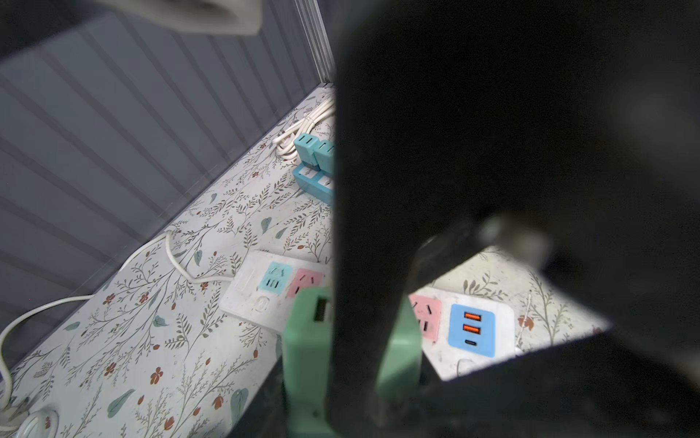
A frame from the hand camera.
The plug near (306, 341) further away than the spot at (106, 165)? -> no
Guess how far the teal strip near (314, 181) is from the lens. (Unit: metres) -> 0.375m
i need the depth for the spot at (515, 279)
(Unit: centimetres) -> 24.5cm
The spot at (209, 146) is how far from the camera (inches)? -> 21.0in
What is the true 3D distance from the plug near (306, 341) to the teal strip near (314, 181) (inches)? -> 12.7in
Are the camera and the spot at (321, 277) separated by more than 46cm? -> no
